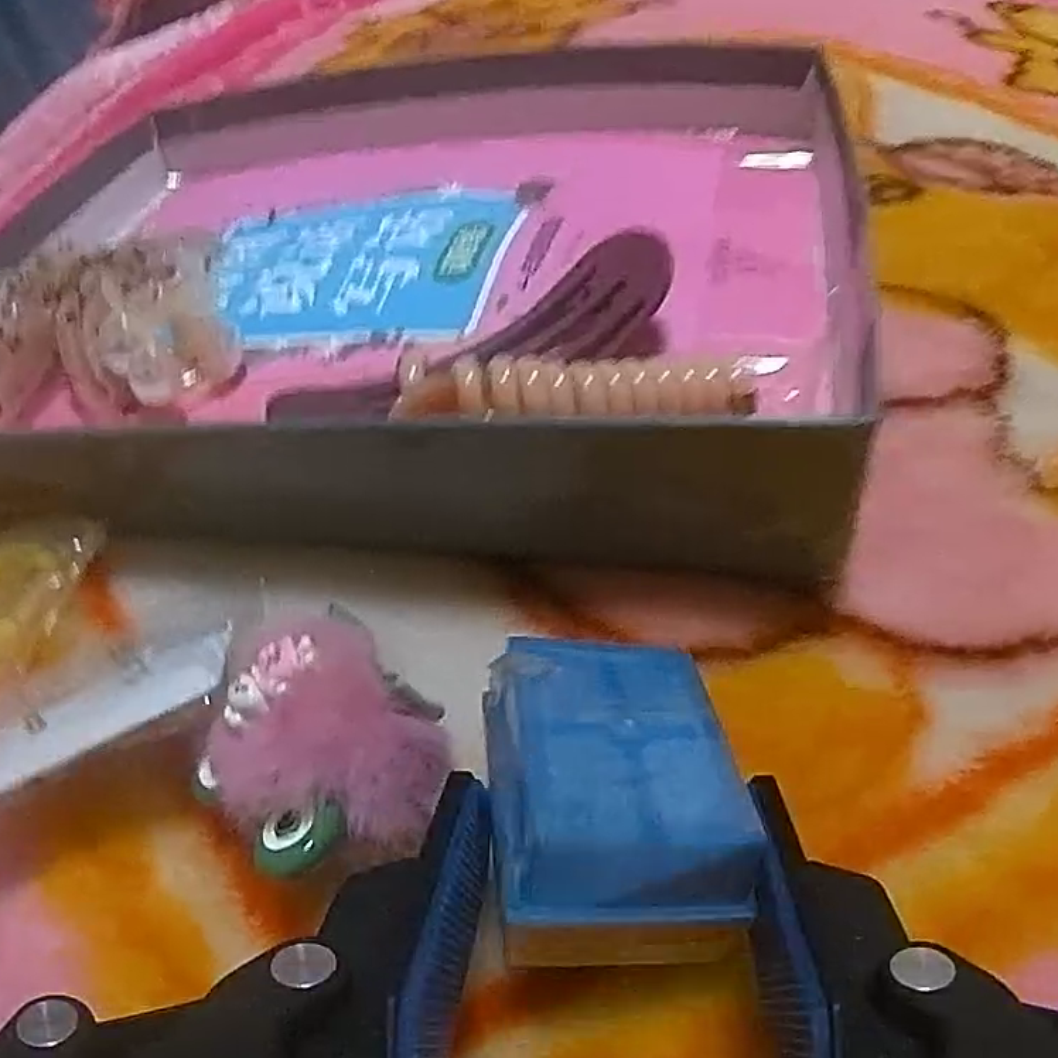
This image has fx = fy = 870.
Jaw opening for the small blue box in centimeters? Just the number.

3.3

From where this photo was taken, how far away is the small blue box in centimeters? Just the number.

10.0

